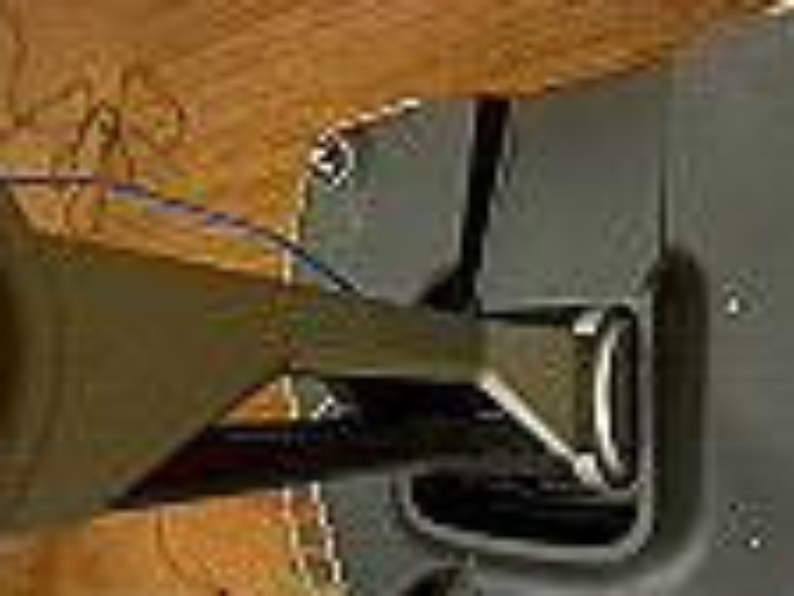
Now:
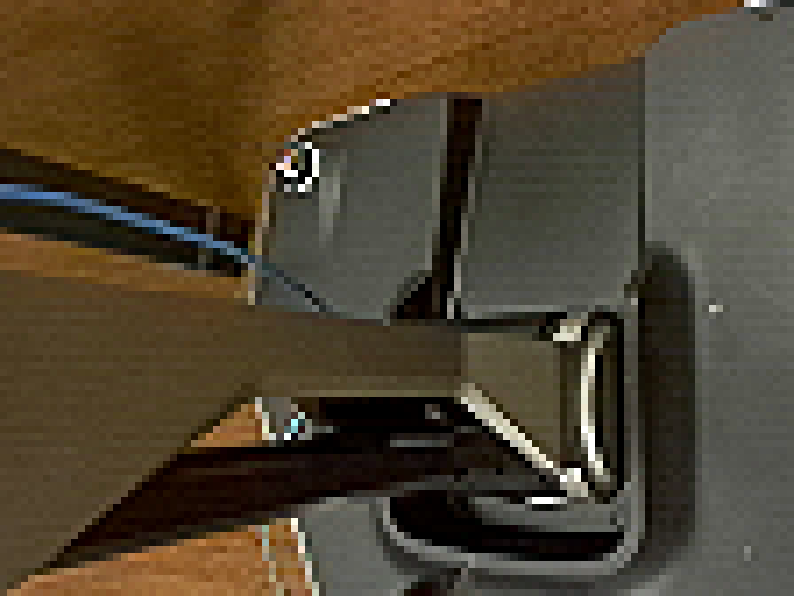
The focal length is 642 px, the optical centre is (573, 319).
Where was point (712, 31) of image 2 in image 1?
[736, 36]
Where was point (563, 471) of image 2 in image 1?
[577, 457]
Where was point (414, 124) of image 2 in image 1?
[443, 123]
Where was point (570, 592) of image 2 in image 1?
[581, 577]
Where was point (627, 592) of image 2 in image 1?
[635, 578]
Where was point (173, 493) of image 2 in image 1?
[215, 454]
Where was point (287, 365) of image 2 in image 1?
[320, 343]
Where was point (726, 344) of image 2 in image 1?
[740, 341]
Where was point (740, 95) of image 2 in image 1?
[762, 99]
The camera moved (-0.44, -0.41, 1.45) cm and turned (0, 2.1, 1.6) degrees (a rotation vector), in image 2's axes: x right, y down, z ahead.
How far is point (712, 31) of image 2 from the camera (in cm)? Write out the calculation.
Match in image 1: (736, 36)
Lens distortion: small
With the camera's turn undone = (736, 36) rotated by (0, -2.1, -1.6) degrees = (703, 34)
Shift in x = 703 − 712 = -9 px, too small to triangulate
Depth by eye ≈ 48.2 cm
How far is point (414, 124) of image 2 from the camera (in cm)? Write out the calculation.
Match in image 1: (443, 123)
Lens distortion: small
With the camera's turn undone = (443, 123) rotated by (0, -2.1, -1.6) degrees = (413, 125)
Shift in x = 413 − 414 = -1 px, too small to triangulate
Depth by eye ≈ 59.9 cm
